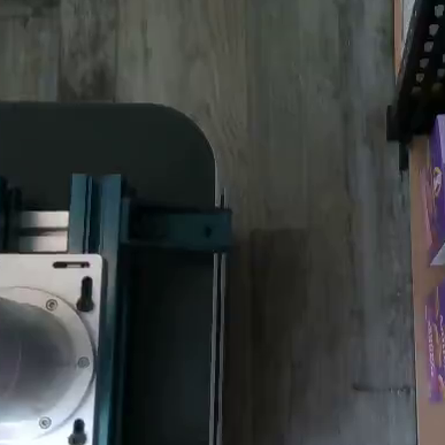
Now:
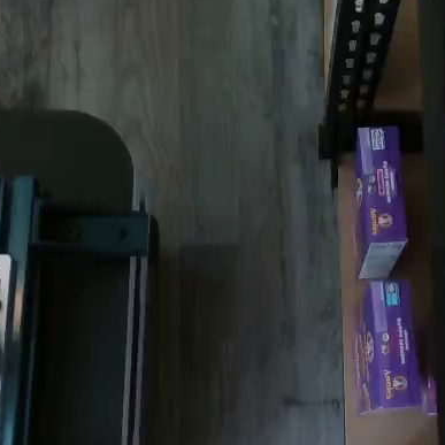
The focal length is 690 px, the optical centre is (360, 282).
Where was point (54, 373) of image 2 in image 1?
[143, 368]
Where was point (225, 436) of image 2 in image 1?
[296, 421]
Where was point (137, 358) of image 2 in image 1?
[220, 352]
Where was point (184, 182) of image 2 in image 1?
[252, 166]
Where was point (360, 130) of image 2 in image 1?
[439, 117]
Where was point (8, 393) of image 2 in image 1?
[102, 392]
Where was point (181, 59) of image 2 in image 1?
[247, 39]
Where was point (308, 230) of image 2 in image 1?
[376, 214]
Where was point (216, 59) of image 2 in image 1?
[283, 38]
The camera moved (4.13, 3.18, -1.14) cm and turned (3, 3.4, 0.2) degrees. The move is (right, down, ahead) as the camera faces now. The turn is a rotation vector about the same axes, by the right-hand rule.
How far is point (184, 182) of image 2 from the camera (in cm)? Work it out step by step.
In image 1: (252, 166)
Lens distortion: small
Without the rotation = (252, 166) rotated by (-3, -3.4, -0.2) degrees = (210, 202)
Disparity in x = 210 − 184 = 26 px
Pixels from centre = 210 − 360 = -150 px
Depth = (focal length × move right − pixels from centre × move ahead) ÷ disparity = (690 × 4.13 − (-150) × (-1.14)) ÷ 26 = (2849.7 − 171) ÷ 26 = 2678.7 ÷ 26 = 103.0 cm
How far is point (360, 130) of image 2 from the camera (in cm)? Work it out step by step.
In image 1: (439, 117)
Lens distortion: small
Without the rotation = (439, 117) rotated by (-3, -3.4, -0.2) degrees = (397, 155)
Disparity in x = 397 − 360 = 37 px
Pixels from centre = 397 − 360 = 37 px
Depth = (focal length × move right − pixels from centre × move ahead) ÷ disparity = (690 × 4.13 − 37 × (-1.14)) ÷ 37 = (2849.7 − (-42.18)) ÷ 37 = 2891.88 ÷ 37 = 78.2 cm
